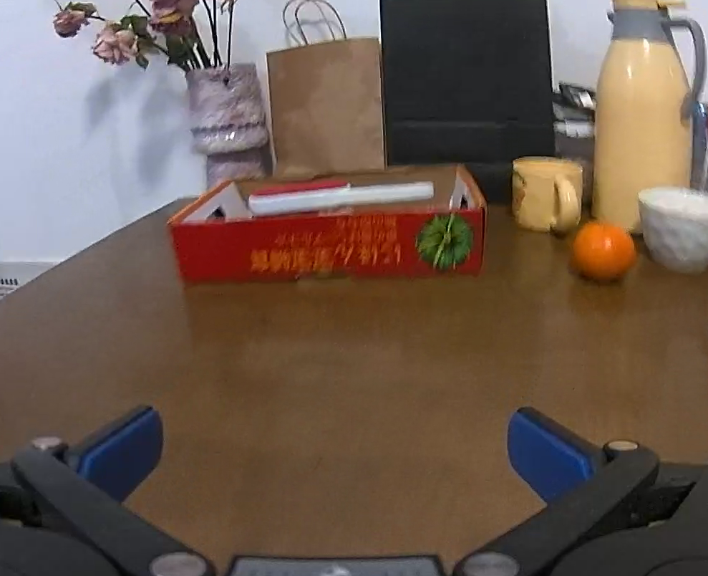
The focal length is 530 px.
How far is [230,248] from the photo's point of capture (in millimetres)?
540

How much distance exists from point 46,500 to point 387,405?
0.289 meters

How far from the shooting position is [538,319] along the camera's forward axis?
43.1 centimetres

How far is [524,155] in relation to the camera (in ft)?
2.422

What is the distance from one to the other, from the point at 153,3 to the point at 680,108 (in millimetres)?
742

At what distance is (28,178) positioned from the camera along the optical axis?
111.5cm

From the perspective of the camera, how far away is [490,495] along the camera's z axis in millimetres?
259

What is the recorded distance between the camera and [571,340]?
1.297ft

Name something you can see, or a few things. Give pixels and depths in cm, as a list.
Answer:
- black bag (468,77): 71.8 cm
- brown paper bag (328,106): 82.7 cm
- yellow mug (547,193): 62.9 cm
- flower vase (228,120): 82.3 cm
- yellow thermos (647,113): 55.6 cm
- white bowl (686,228): 47.1 cm

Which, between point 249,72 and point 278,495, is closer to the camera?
point 278,495

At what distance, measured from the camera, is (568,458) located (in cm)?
9.8

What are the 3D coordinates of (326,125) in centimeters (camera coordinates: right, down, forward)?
(-4.3, -26.3, 83.7)

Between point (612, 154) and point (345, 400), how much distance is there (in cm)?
49.1

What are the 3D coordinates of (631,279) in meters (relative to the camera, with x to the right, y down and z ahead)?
(0.282, -0.008, 0.492)

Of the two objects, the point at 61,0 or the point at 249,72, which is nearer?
the point at 249,72

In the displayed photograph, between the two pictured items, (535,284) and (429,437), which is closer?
(429,437)

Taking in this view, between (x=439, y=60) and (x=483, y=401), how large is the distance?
1.838ft

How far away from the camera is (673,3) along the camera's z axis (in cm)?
50.3
